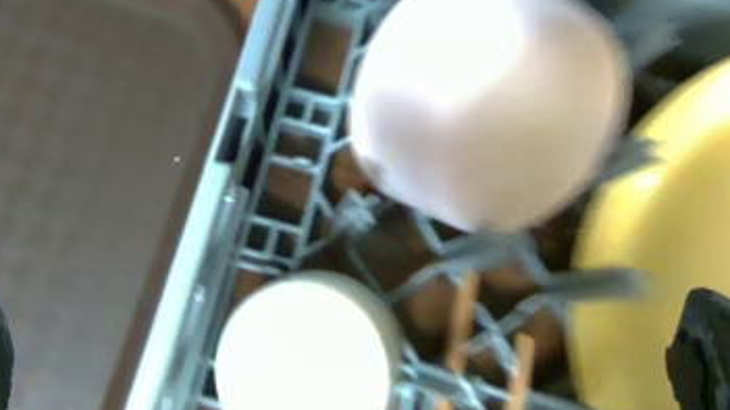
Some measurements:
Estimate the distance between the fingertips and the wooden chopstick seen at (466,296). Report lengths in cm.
23.0 cm
